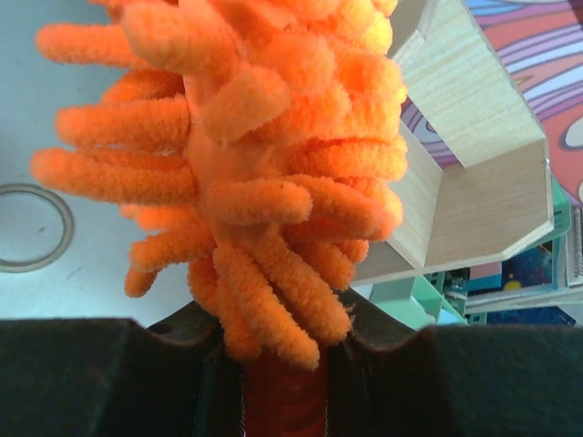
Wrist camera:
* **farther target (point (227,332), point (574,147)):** point (574,147)
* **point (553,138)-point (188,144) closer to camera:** point (188,144)
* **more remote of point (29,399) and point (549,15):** point (549,15)
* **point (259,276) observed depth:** 0.073 m
